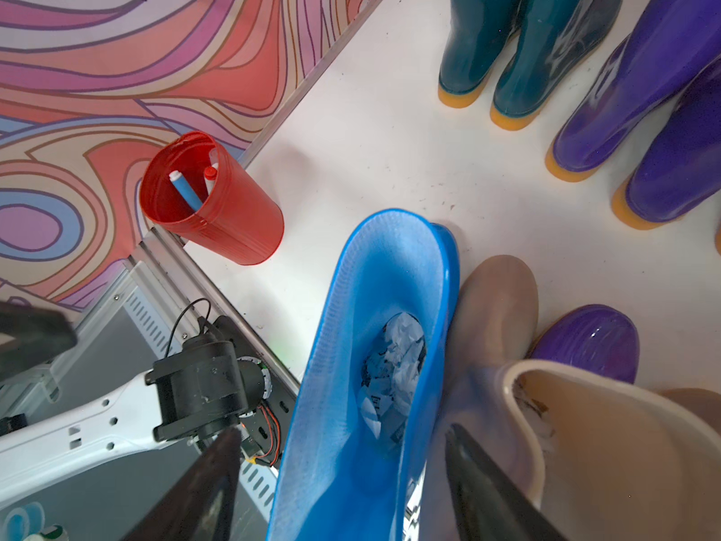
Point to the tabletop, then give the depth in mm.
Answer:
(395, 154), 445 mm

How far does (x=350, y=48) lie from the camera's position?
0.505 m

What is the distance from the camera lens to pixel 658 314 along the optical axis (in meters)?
0.340

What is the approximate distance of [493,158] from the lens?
1.362 ft

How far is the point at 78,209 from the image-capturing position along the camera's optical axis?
398 millimetres

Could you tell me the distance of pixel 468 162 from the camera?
42.0 cm

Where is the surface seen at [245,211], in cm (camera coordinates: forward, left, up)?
(35.6, 13.9, 6.6)

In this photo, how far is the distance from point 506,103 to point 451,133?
0.075 metres

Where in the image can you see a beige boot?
[605, 468]

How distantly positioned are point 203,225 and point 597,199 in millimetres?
457

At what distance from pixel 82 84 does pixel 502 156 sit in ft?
1.706

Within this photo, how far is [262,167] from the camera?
1.596ft

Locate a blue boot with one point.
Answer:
(367, 290)

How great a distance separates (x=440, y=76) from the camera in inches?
16.33

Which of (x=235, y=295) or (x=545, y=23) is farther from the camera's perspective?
(x=235, y=295)

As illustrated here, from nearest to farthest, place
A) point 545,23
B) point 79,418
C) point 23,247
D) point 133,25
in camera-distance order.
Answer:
1. point 79,418
2. point 545,23
3. point 133,25
4. point 23,247

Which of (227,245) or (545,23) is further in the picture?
(227,245)

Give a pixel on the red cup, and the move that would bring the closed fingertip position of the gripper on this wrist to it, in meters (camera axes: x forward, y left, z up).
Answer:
[212,211], offset (0.216, 0.152, 0.109)

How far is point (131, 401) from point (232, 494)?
0.264 metres

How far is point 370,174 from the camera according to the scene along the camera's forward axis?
0.445 meters

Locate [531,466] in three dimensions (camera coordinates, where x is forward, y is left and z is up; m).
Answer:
(0.101, -0.055, -0.059)
